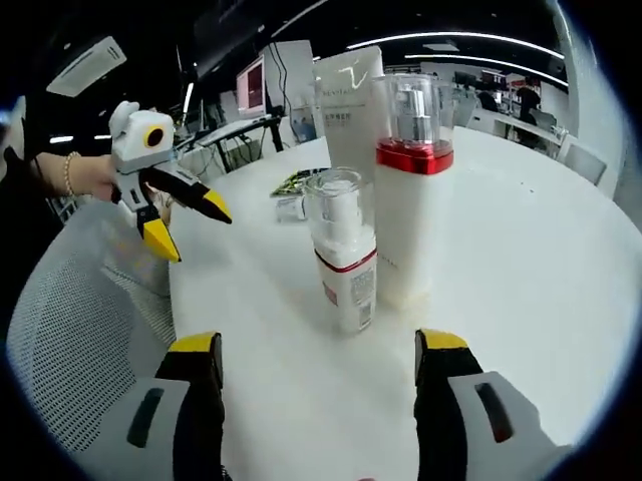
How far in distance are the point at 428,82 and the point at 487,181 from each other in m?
0.366

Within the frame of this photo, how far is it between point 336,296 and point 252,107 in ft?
2.798

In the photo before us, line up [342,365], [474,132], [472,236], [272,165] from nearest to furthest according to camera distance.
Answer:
[342,365]
[472,236]
[272,165]
[474,132]

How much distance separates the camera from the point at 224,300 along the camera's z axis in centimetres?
20.9

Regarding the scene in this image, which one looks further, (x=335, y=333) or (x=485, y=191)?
(x=485, y=191)

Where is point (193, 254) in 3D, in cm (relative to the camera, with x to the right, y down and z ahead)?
(-19.7, 2.0, 29.3)

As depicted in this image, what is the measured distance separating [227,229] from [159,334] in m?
0.198

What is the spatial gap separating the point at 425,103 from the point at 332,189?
0.064 meters

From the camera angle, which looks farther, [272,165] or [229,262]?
[272,165]

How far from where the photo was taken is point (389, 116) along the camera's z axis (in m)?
0.096

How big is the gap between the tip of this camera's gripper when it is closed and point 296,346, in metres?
0.051

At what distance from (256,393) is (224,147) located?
191.8 cm

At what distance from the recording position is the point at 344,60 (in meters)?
0.095

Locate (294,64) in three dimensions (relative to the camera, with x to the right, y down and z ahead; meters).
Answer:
(-0.511, -3.841, 3.404)

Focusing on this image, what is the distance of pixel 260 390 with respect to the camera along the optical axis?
12.9cm

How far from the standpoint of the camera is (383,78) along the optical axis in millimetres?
82

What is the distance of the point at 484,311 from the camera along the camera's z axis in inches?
5.40

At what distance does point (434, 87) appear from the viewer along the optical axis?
6.8 centimetres

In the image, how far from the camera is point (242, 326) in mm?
180

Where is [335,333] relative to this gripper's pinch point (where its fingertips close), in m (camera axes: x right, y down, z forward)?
(0.003, 0.019, 0.033)

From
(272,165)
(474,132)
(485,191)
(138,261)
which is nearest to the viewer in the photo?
(138,261)

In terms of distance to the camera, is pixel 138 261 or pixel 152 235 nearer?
pixel 152 235

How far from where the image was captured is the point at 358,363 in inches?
5.38

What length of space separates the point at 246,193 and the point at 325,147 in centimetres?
31.5

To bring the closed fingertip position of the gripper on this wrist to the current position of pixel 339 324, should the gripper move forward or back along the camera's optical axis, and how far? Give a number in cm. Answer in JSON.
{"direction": "forward", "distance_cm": 2.1}

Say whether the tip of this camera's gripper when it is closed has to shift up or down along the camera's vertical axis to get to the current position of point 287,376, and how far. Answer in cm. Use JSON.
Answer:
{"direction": "down", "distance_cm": 4.8}

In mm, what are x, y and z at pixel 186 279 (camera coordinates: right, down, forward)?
(-181, 52, 249)
